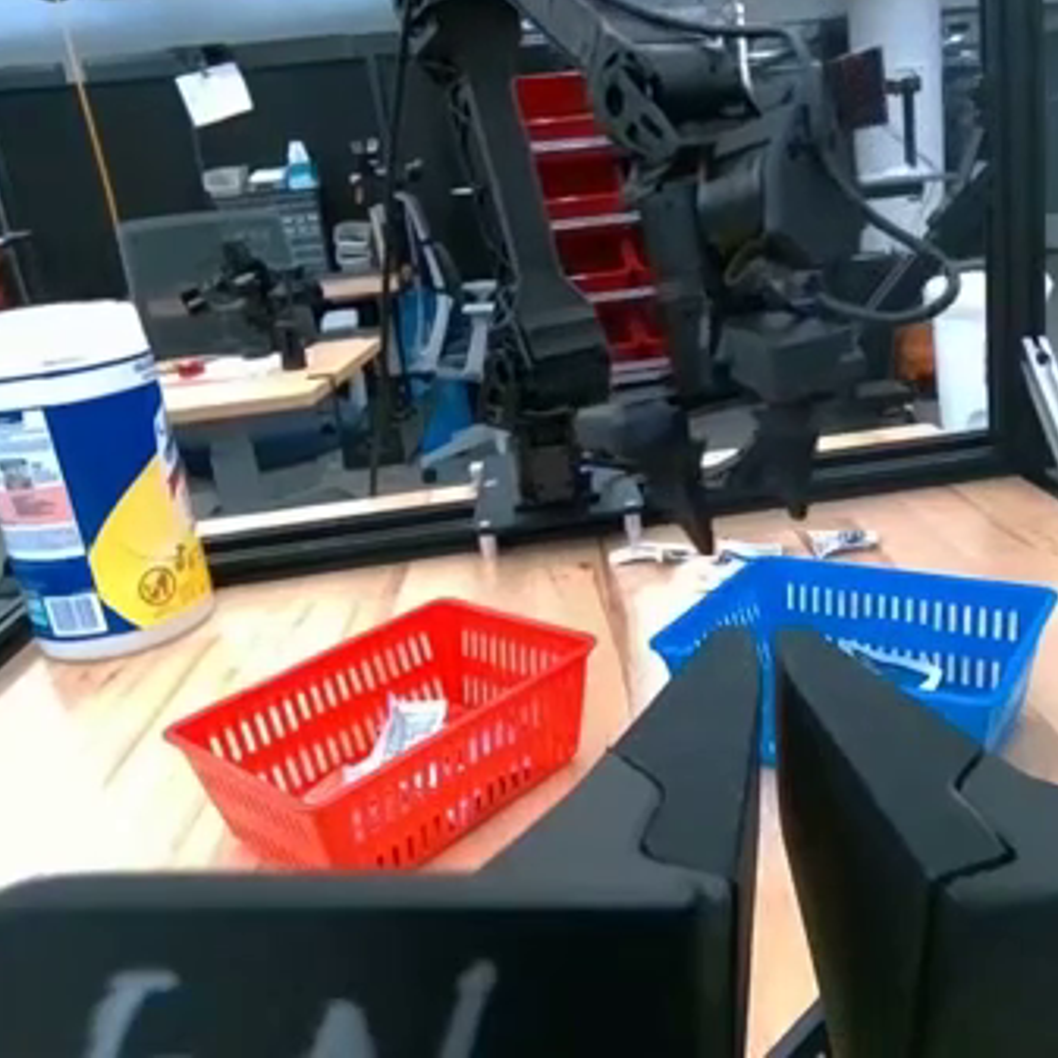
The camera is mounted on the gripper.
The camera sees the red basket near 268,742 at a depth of 43.8 centimeters.
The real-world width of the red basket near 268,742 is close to 15.8 centimeters.
